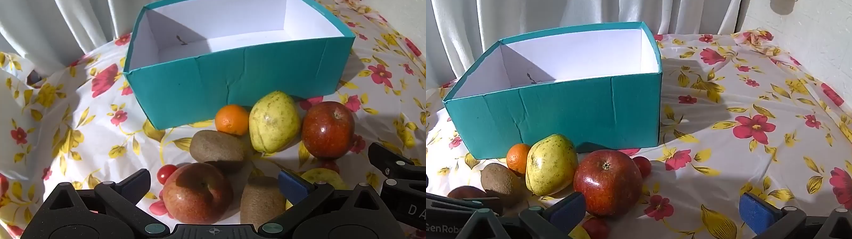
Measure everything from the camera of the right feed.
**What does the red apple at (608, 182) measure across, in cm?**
6.9 cm.

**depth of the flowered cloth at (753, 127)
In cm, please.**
35.7 cm.

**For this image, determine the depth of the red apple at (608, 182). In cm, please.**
20.8 cm.

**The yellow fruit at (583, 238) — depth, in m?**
0.179 m.

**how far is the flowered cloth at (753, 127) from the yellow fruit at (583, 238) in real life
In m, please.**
0.295 m.

